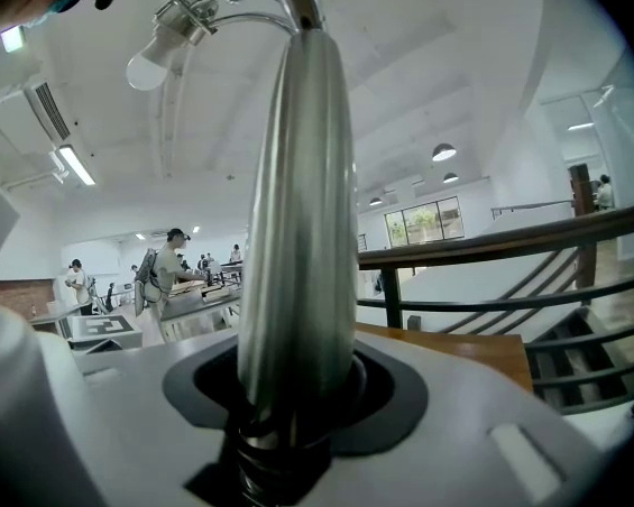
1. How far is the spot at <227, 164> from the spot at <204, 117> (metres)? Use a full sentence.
A string stretched from the spot at <227, 164> to the spot at <204, 117> would measure 1.57 m.
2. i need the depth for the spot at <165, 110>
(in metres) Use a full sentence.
In this image, the depth of the spot at <165, 110> is roughly 1.36 m.
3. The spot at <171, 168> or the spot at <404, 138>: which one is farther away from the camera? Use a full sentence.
Of the spot at <171, 168> and the spot at <404, 138>, the camera is farther from the spot at <404, 138>.
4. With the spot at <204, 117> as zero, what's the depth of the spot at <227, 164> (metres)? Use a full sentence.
The camera's distance to the spot at <227, 164> is greater than its distance to the spot at <204, 117> by 1.53 m.
